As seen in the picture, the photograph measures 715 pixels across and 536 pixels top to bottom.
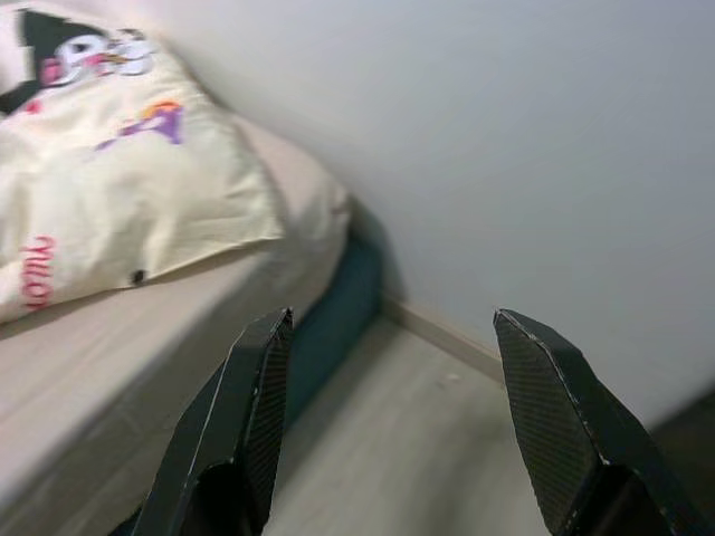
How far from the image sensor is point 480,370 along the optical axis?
2.844 ft

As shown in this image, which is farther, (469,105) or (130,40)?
(130,40)

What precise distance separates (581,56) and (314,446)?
706 mm

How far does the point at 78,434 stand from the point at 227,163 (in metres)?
0.321

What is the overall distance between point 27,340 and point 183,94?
13.72 inches

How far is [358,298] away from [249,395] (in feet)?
2.399

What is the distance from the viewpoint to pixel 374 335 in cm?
92.5

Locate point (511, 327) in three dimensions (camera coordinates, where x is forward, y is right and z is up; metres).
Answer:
(0.105, 0.034, -0.014)

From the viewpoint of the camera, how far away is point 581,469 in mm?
72

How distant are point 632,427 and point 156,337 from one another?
49.1cm

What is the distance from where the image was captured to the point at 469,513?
0.763 m

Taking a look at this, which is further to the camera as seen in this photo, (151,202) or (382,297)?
(382,297)

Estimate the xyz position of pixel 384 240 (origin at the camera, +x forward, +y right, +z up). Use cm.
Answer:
(79.1, 4.4, 4.1)

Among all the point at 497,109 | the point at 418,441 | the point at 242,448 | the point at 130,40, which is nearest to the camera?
the point at 242,448

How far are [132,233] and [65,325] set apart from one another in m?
0.121

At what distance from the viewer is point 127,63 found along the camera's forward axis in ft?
2.130

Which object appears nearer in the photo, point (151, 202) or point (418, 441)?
point (151, 202)

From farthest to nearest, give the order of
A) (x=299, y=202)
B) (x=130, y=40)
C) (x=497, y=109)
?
(x=130, y=40) → (x=299, y=202) → (x=497, y=109)

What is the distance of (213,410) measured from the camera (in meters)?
0.074

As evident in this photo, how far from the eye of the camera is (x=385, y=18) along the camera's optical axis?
0.490m

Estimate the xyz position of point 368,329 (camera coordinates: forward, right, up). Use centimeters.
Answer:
(92.5, 1.8, -13.1)

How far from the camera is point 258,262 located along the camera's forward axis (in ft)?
1.821

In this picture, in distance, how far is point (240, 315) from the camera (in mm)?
553
